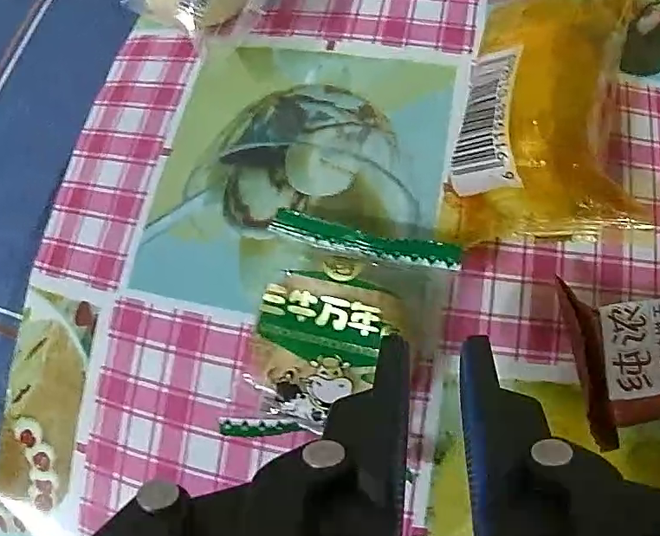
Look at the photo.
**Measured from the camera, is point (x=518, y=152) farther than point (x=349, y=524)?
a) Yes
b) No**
a)

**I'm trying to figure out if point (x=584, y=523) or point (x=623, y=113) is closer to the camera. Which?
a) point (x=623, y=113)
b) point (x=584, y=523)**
b)

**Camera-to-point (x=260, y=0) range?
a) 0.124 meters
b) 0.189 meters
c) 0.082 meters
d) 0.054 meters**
b)

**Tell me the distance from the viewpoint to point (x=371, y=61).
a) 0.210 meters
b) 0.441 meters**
a)

